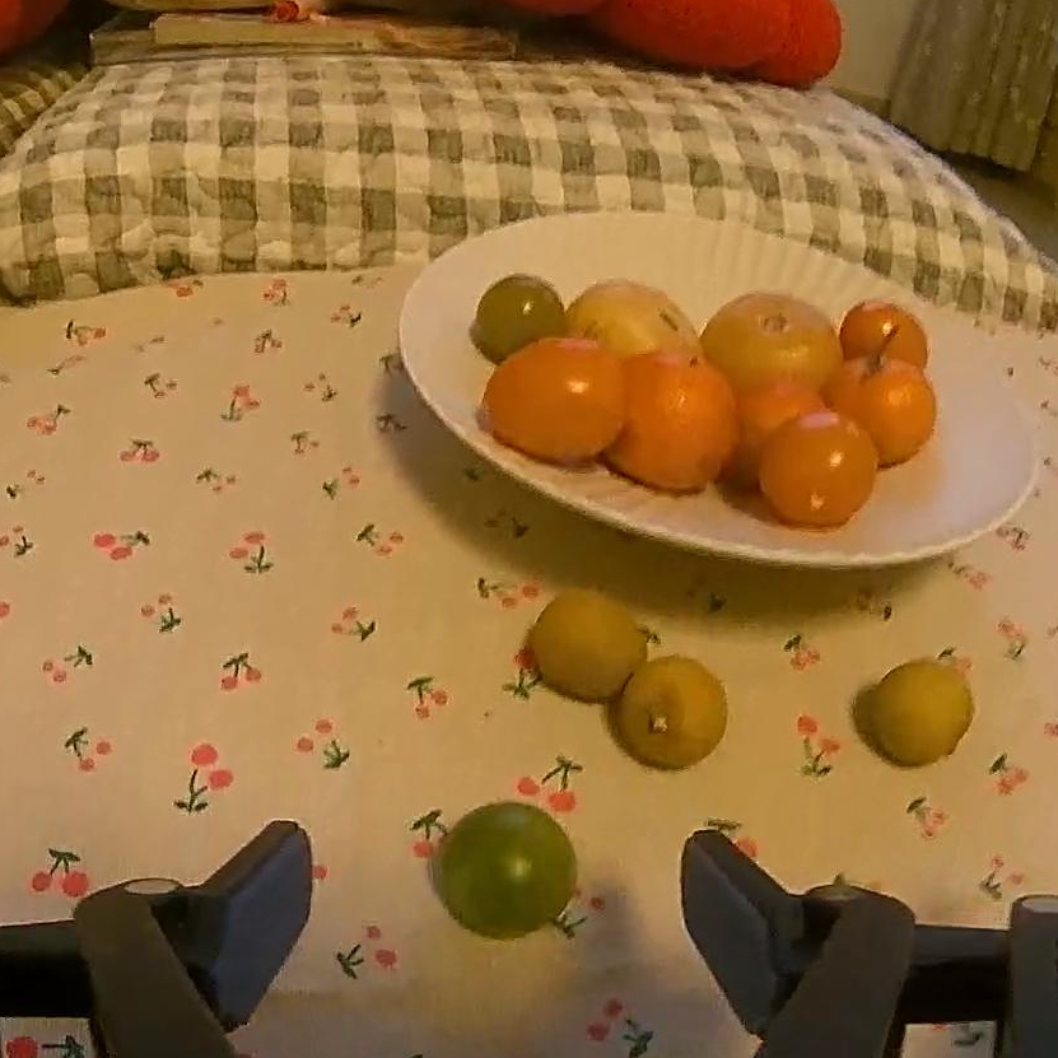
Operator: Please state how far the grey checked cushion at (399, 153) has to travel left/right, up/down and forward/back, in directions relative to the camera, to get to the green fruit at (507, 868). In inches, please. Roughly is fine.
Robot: 2 in to the right; 10 in down; 7 in back
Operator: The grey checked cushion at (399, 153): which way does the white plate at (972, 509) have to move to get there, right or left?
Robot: left
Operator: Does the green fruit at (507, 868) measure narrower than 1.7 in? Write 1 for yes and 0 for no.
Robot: 1
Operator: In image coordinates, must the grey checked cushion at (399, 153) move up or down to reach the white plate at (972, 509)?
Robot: down
